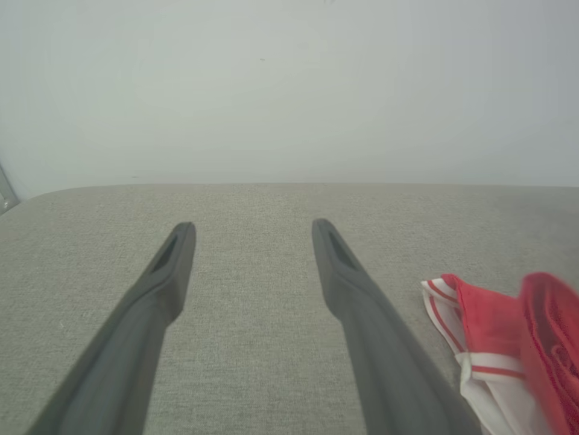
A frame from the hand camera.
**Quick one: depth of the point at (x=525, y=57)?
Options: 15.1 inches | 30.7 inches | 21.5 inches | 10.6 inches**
21.5 inches

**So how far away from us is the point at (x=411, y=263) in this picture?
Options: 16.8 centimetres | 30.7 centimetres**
30.7 centimetres

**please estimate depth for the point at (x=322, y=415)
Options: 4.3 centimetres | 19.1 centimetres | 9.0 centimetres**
19.1 centimetres

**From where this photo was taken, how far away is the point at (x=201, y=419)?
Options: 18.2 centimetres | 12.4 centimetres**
18.2 centimetres

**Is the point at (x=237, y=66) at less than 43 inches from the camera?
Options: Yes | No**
Yes

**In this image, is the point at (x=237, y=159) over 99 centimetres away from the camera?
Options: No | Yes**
No

